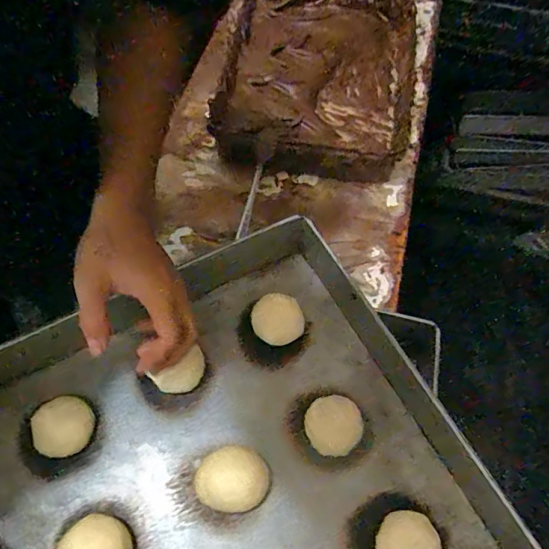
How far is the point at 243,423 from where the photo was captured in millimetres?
435

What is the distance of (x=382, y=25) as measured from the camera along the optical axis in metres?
0.789

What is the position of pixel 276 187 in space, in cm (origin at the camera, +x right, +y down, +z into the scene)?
(0.3, -12.6, 66.8)

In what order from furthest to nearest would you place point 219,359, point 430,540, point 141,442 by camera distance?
1. point 219,359
2. point 141,442
3. point 430,540

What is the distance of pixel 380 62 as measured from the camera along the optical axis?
2.544 feet

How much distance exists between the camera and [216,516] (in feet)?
1.286

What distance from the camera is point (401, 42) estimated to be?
77.1cm

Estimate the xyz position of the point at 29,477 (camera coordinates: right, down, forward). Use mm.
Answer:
(-230, 191, 399)

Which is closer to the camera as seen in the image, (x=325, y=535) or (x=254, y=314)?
(x=325, y=535)

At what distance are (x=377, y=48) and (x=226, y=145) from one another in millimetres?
315

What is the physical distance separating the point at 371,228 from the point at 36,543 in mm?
531

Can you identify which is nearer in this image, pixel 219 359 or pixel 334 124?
pixel 219 359

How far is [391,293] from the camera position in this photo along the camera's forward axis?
1.895 feet

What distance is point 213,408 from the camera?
1.454 feet

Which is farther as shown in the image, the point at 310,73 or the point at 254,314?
the point at 310,73

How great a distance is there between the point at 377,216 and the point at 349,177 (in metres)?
0.083

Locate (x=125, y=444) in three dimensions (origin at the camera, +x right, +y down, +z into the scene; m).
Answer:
(-0.146, 0.166, 0.418)

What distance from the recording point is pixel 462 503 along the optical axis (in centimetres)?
39.8

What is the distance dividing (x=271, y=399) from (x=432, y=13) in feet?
2.541

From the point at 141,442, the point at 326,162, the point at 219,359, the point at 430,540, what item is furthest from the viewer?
the point at 326,162

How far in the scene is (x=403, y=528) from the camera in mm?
372

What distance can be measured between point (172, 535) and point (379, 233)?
0.452 m

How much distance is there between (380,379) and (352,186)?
32.7cm
